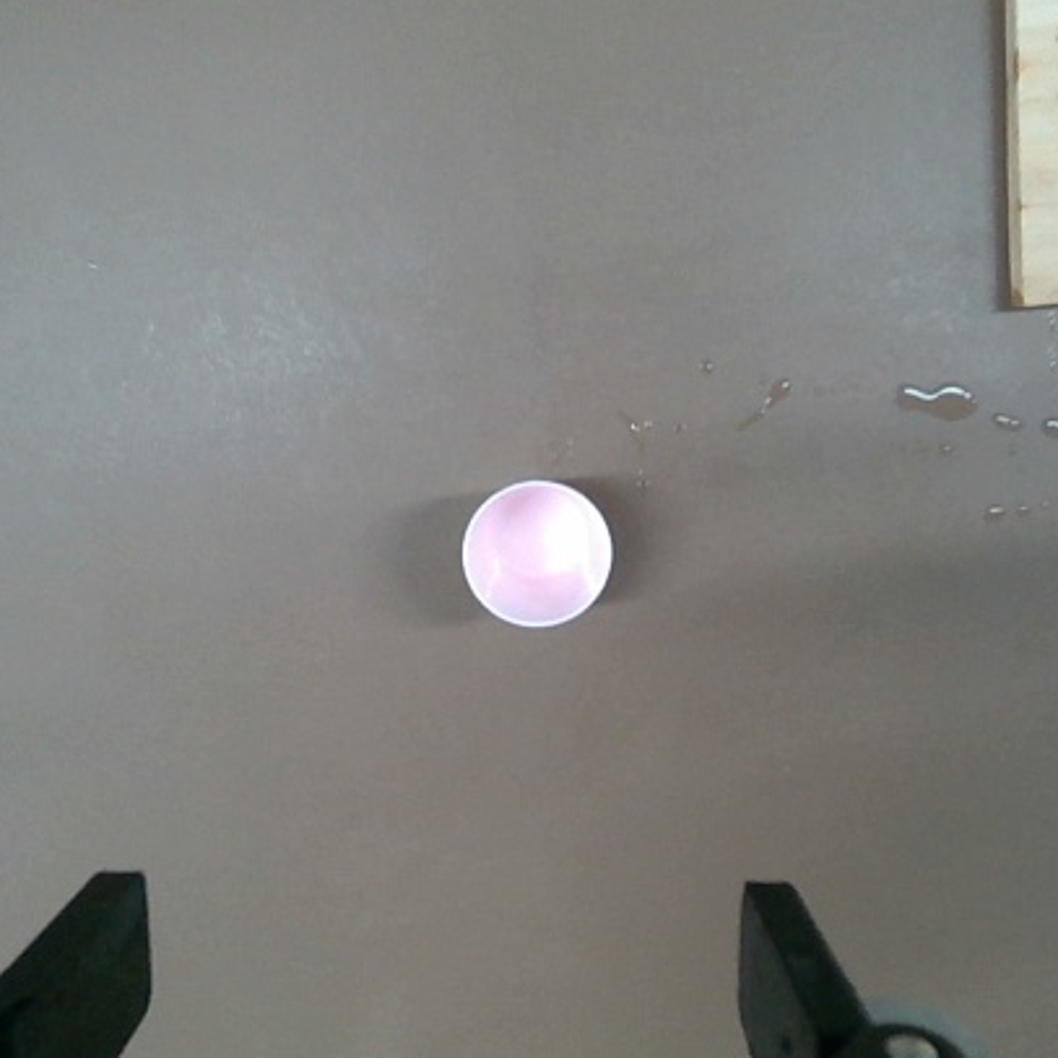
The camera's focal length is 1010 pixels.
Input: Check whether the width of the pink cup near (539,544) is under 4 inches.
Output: yes
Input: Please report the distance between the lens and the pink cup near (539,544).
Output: 602 millimeters
